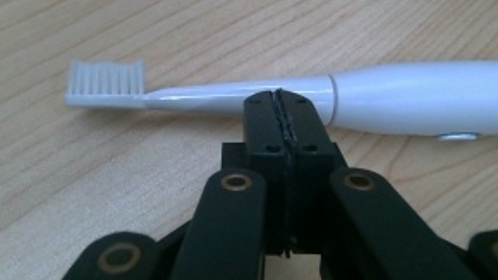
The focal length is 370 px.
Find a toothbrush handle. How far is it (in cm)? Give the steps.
Position in the image: (461, 98)
Edges: (464, 62), (466, 135)
Size in the image = sqrt((466 - 464)**2 + (135 - 62)**2) = 73 px
Real size ~ 2.4 cm
Depth = focal length * real size / size in the image = 370 * 2.4 / 73 = 12.2 cm
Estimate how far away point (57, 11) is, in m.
0.137
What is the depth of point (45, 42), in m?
0.132
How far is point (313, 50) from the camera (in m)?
0.139
